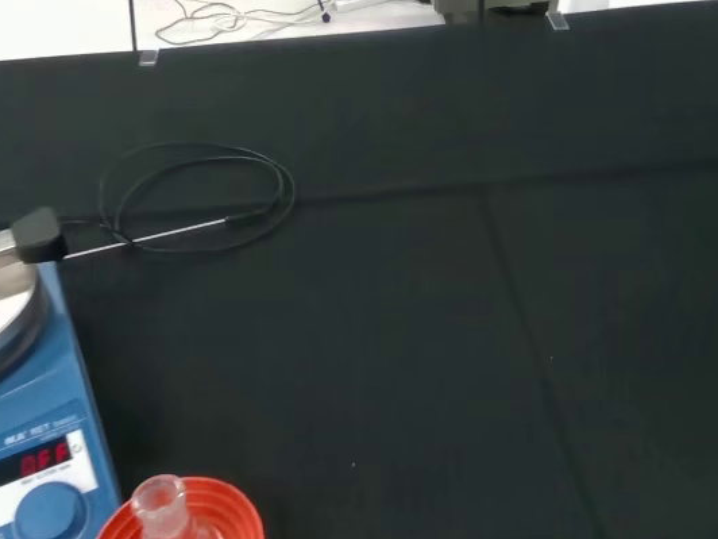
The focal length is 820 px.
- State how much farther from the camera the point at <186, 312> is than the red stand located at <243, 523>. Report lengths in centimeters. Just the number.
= 19.3
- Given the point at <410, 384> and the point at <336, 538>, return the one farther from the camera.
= point at <410, 384>
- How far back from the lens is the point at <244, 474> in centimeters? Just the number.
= 54.5
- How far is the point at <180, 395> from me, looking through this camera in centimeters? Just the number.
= 59.7
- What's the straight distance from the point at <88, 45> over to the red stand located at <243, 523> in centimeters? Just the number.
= 237.9
